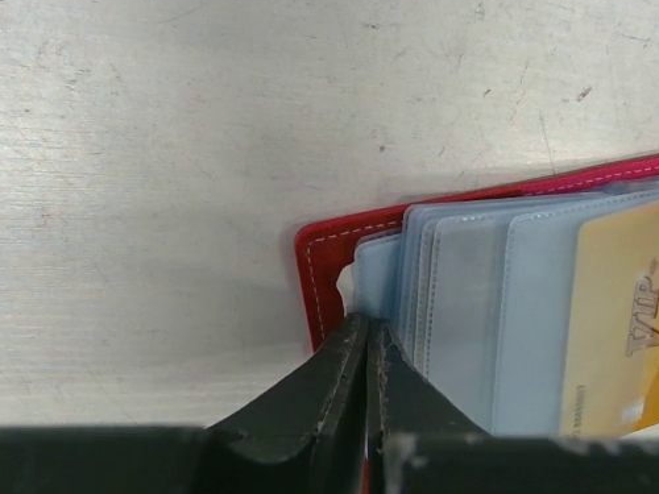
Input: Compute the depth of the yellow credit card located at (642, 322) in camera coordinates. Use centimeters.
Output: 16.1 centimeters
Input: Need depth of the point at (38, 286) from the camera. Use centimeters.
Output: 13.1 centimeters
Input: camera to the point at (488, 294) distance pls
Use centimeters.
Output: 14.5 centimeters
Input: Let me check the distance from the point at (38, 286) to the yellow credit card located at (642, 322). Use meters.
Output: 0.160 meters
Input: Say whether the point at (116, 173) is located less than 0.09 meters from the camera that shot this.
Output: no
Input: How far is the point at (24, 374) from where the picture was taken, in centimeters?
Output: 14.1 centimeters
